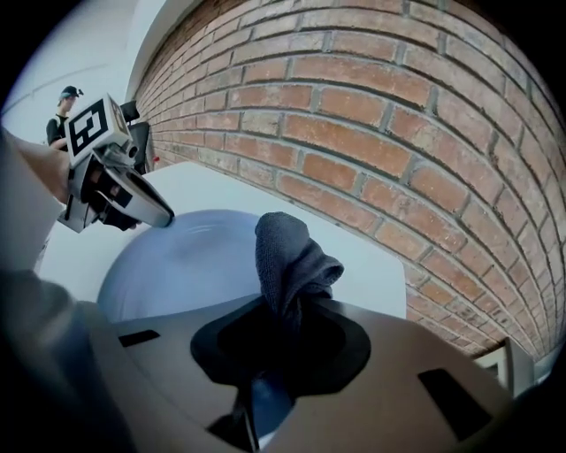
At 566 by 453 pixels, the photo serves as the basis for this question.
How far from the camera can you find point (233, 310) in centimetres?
7.2

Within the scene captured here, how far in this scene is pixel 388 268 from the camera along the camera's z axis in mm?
205

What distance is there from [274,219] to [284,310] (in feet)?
0.22

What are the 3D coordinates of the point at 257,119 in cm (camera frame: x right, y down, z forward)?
(-5.7, -24.1, 24.8)

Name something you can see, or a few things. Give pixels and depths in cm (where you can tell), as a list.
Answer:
- brick wall (397,132)
- person (64,110)
- cloth (288,254): 9.7 cm
- plate (181,262): 15.9 cm

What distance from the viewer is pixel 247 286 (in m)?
0.16

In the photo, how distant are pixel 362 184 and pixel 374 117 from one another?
0.371 feet

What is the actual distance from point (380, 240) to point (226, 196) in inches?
13.96

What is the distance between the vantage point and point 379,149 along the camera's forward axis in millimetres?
167

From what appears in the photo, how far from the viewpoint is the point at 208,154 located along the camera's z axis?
394mm

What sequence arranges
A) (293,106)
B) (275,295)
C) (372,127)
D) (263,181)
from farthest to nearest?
(263,181) → (293,106) → (372,127) → (275,295)

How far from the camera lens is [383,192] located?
0.20m

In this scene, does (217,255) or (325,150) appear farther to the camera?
(325,150)

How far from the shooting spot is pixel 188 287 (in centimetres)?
14.3

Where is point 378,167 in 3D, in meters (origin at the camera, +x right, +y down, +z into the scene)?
(0.157, -0.097, 0.181)

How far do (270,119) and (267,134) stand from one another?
3.5 centimetres

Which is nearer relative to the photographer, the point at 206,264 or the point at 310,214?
the point at 206,264

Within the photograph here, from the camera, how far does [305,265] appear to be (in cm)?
9.6
